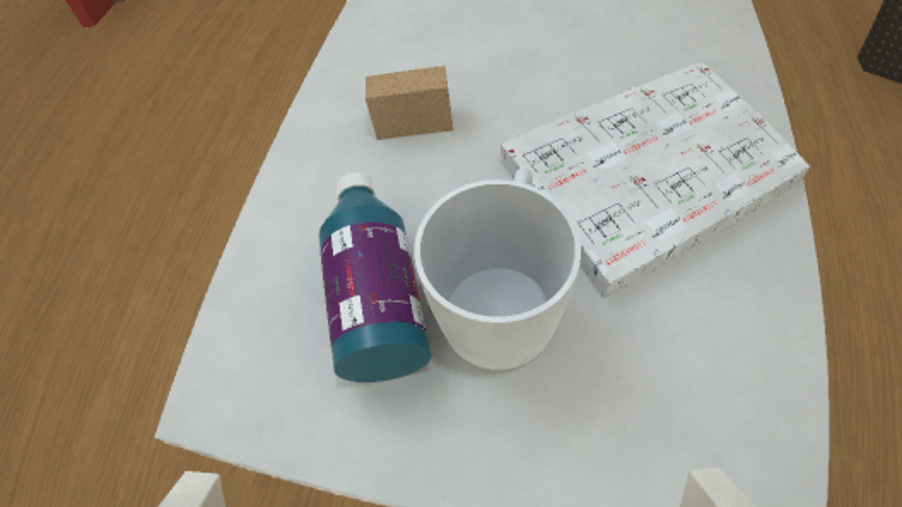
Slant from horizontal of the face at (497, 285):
0°
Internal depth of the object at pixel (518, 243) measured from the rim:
4 inches
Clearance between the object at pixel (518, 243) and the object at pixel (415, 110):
5 inches
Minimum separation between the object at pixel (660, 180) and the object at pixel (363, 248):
4 inches
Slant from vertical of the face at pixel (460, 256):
5°
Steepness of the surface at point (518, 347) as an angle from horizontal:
86°
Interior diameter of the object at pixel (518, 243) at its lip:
4 inches
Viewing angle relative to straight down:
31°
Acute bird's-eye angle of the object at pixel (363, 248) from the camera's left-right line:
78°
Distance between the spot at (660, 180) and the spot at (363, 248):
10 inches
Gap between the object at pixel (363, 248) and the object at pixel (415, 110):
3 inches
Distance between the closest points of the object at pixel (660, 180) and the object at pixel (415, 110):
2 inches
